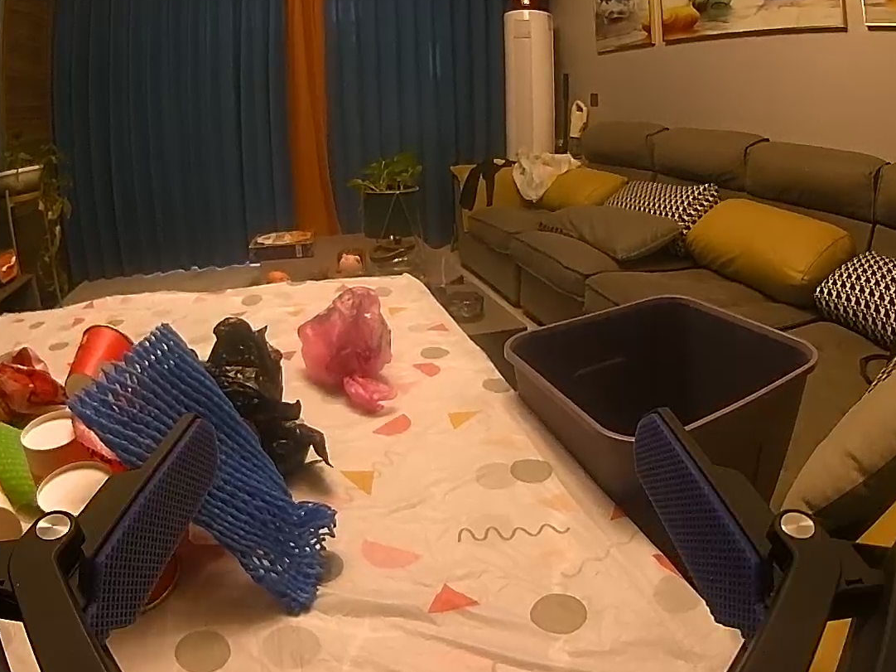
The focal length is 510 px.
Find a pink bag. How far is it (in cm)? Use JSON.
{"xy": [349, 339], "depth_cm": 48.9}
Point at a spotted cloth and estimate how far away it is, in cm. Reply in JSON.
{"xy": [496, 646], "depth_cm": 20.9}
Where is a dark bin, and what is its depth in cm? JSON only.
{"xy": [730, 377], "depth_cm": 39.5}
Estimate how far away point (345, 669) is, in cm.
19.7
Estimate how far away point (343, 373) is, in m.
0.483
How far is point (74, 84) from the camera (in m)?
2.694
